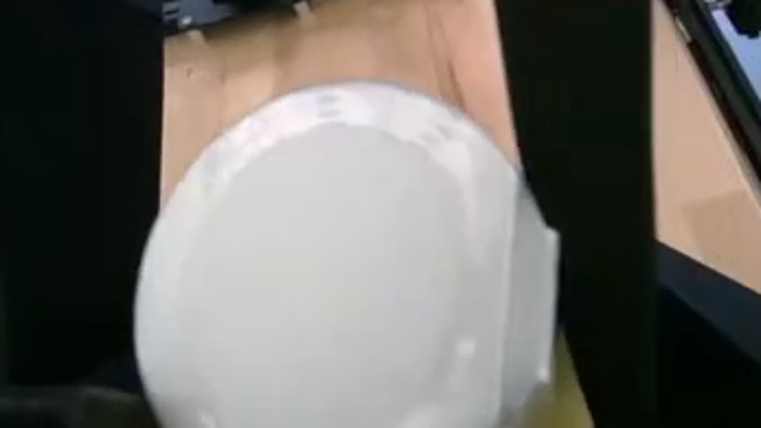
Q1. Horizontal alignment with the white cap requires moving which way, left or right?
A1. left

